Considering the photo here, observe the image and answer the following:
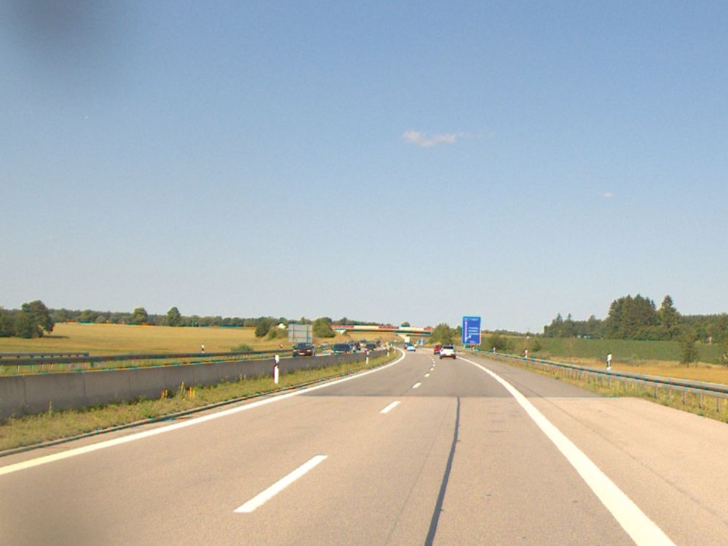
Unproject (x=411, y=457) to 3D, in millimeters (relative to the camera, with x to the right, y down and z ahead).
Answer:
(670, 2502, 17716)

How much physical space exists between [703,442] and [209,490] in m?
9.94

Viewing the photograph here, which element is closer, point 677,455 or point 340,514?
point 340,514

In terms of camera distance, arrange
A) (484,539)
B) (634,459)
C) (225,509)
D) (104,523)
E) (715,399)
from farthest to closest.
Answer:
1. (715,399)
2. (634,459)
3. (225,509)
4. (104,523)
5. (484,539)

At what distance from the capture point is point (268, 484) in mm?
14409

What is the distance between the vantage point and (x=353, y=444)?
20.6 meters

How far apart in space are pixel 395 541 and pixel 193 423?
16738 millimetres

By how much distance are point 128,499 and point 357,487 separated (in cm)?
257

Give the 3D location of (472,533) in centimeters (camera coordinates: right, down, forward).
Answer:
(91, 208, 1037)

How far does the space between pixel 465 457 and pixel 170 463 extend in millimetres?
4066

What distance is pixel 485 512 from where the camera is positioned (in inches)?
462

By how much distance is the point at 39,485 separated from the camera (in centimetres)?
1452

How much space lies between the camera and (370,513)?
11.8m

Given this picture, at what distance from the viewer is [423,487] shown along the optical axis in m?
14.0

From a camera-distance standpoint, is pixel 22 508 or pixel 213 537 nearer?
pixel 213 537

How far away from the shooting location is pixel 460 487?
45.8 feet

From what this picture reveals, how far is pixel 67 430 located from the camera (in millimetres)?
22054

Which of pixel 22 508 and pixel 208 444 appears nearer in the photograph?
pixel 22 508

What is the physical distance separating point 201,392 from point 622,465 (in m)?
21.5

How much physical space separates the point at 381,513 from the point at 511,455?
249 inches

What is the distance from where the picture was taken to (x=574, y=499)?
1268 cm

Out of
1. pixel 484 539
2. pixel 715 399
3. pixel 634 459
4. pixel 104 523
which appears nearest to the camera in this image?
pixel 484 539

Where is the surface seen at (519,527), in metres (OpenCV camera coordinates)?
(1.34, 2.11, 10.73)
